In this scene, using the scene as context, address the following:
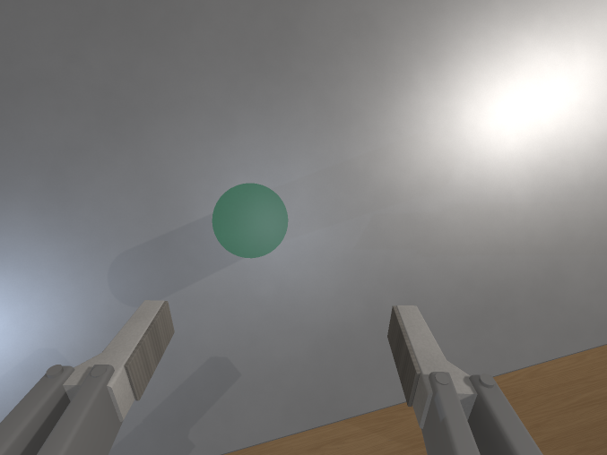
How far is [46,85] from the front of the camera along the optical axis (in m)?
0.217

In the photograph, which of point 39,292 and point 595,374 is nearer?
point 39,292

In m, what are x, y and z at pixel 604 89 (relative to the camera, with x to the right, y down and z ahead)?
(0.236, -0.108, 0.252)

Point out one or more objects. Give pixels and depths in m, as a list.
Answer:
- cylinder (249, 220): 0.160 m

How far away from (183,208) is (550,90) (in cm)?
29.0

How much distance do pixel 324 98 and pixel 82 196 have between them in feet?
0.592

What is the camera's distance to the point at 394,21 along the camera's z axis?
0.778 feet

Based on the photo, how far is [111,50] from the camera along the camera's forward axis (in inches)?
8.67

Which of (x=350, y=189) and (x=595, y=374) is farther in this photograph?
(x=595, y=374)

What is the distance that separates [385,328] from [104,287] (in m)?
0.200

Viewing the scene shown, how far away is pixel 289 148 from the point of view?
0.231 metres

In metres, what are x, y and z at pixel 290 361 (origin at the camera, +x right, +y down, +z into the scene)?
(-0.009, 0.097, 0.232)

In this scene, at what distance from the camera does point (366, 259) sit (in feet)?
0.775

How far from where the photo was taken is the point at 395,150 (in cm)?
23.8

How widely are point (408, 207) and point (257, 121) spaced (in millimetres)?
126

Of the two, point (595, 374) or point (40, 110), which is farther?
point (595, 374)

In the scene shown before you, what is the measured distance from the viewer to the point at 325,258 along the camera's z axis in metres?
0.234

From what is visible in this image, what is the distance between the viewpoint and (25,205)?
8.51 inches
